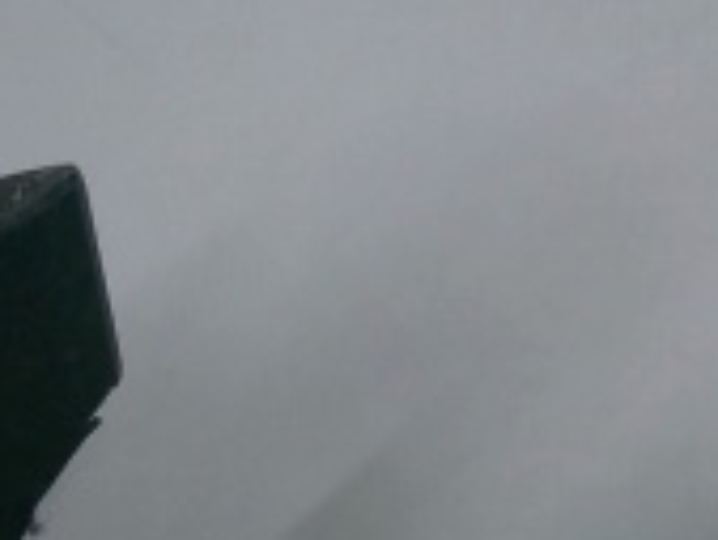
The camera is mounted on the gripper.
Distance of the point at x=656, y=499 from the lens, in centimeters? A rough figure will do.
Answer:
12
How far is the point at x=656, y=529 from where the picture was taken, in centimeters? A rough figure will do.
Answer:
12
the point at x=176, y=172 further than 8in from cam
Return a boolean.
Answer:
False
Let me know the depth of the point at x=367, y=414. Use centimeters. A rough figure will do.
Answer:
13
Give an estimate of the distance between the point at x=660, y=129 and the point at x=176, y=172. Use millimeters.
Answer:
83
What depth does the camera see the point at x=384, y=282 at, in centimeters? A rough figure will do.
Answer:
14
